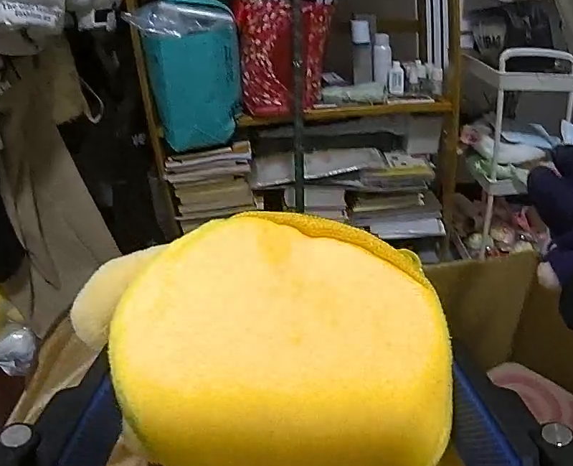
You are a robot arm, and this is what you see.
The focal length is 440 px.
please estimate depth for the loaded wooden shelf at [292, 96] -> Roughly 89.4 centimeters from the viewpoint.
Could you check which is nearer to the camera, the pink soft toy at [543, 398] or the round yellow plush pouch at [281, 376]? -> The round yellow plush pouch is closer.
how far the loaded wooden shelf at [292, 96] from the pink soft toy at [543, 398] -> It's about 79.5 centimeters.
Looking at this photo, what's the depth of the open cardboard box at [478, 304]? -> Maybe 27.5 centimeters.
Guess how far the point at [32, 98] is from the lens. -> Somewhere near 76.3 centimeters.
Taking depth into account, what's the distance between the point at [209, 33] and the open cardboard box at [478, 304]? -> Somewhere around 71.1 centimeters.
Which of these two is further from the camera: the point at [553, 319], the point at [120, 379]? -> That would be the point at [553, 319].
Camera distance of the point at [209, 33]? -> Estimated at 77.2 centimeters.
